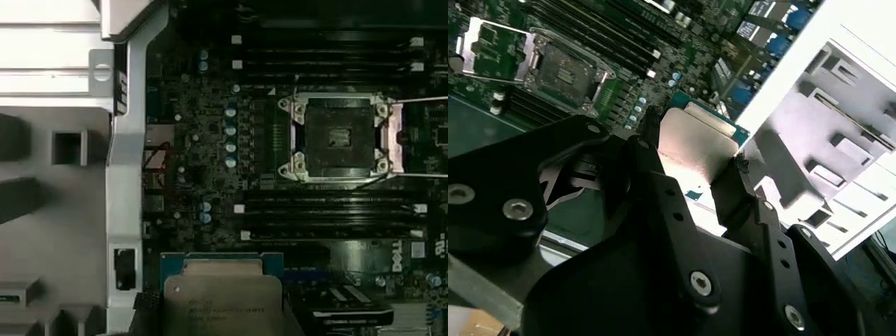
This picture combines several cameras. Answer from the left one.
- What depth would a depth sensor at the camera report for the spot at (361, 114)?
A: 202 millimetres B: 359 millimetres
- B
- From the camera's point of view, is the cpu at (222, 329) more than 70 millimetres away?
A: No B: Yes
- B
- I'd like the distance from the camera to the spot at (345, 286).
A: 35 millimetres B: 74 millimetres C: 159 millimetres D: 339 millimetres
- D
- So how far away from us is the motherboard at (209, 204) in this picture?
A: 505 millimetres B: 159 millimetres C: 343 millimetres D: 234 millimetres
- C
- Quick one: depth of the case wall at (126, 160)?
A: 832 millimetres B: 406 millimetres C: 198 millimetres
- C
